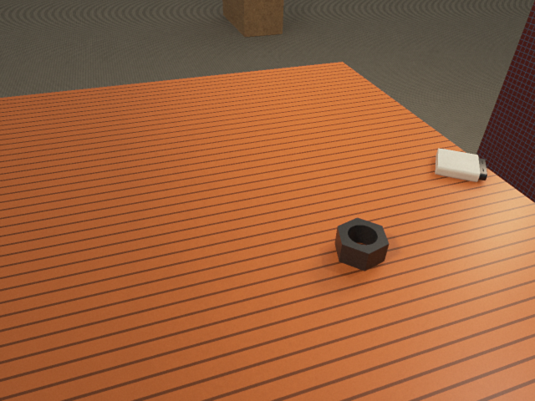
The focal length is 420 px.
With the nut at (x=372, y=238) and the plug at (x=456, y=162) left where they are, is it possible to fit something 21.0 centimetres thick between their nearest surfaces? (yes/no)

No.

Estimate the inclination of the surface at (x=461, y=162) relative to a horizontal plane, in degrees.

0 degrees.

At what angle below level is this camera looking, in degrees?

38 degrees.

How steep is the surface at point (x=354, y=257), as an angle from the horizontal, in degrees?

90 degrees.

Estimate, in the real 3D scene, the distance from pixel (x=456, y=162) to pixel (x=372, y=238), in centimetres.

14.1 centimetres.

